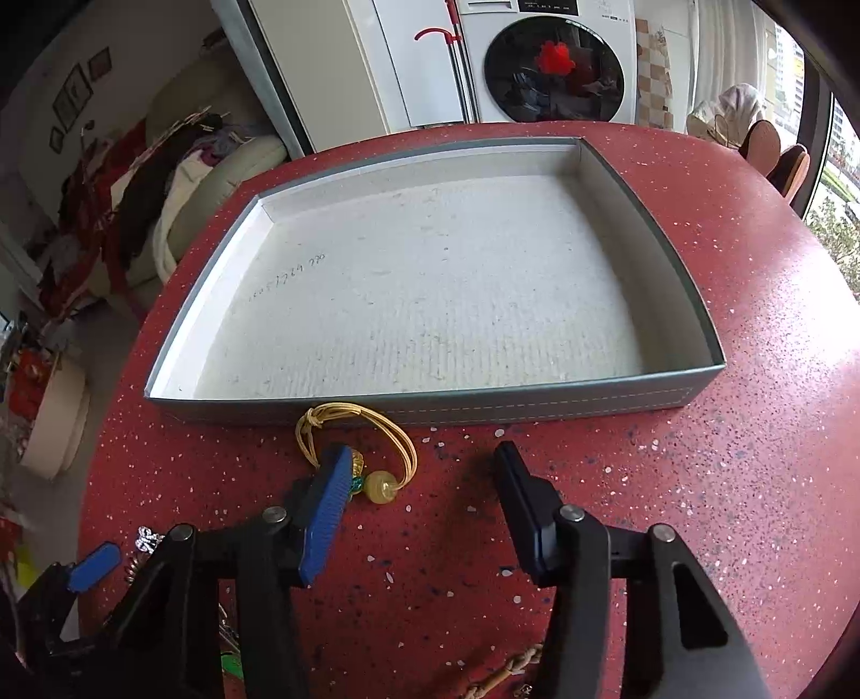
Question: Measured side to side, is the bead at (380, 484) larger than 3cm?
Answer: No.

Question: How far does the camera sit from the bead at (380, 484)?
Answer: 12.1cm.

